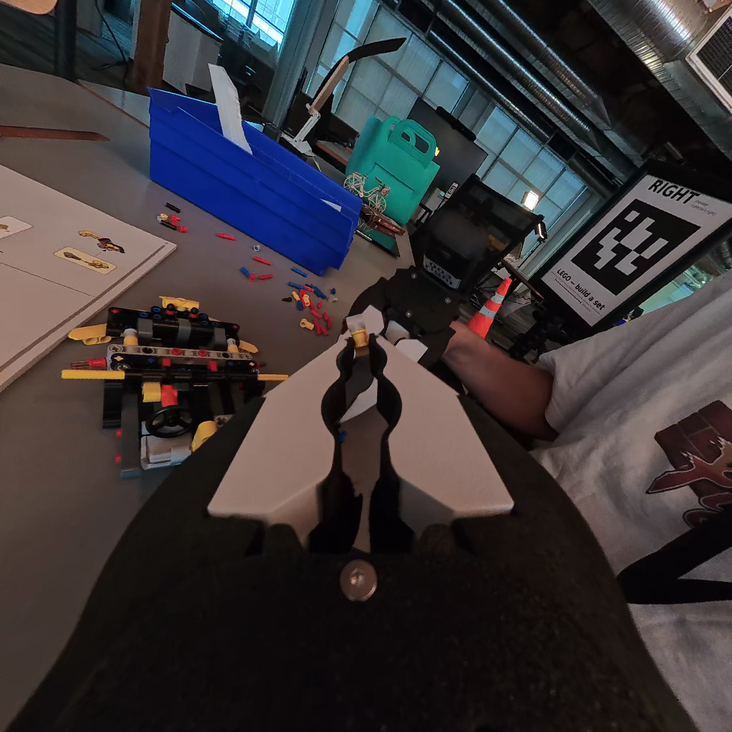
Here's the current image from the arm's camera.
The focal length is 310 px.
<question>From the camera, how far is the spot at pixel (591, 309)? Answer in a sentence.</question>
<answer>I'd say 0.64 m.</answer>
<question>Depth reading at the spot at pixel (663, 46)? Tell me briefly.</question>
<answer>Roughly 2.47 m from the viewpoint.</answer>
<question>From the camera, how far is the spot at pixel (201, 15)? Answer in a sentence.</question>
<answer>The camera is 4.22 m from the spot at pixel (201, 15).</answer>
<question>Could you estimate how far the spot at pixel (383, 348) is from the camera? Tell me briefly.</question>
<answer>Roughly 0.12 m from the viewpoint.</answer>
